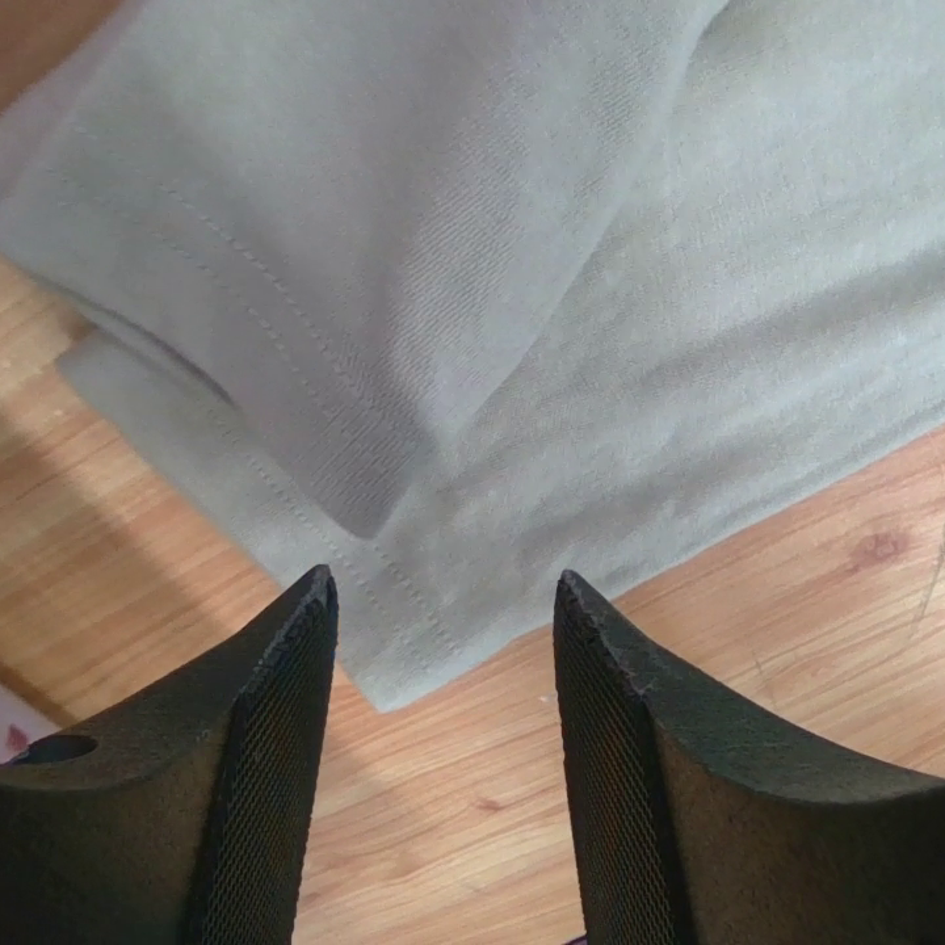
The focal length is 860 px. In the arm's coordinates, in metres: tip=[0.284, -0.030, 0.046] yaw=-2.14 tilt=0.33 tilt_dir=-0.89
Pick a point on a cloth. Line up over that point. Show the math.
Cloth: at (537, 273)
Going straight down, the gripper lands at: (424, 468)
Offset right in the picture ≈ 0.018 m
Offset up in the picture ≈ 0.050 m
Picture right, in the arm's axes = (cos(yaw), sin(yaw)) = (cos(-2.14), sin(-2.14)) = (-0.539, -0.842)
Picture up, in the arm's axes = (-sin(yaw), cos(yaw)) = (0.842, -0.539)
Move = offset right × picture right + offset up × picture up = 0.018 × (-0.539, -0.842) + 0.050 × (0.842, -0.539) = (0.032, -0.042) m
New position = tip + move = (0.284, -0.030) + (0.032, -0.042) = (0.316, -0.072) m
Distance to move = √(0.032² + (-0.042)²) = 0.053 m
Lined up before the move (within 0.02 m)? 0.053 ≥ 0.02, so no
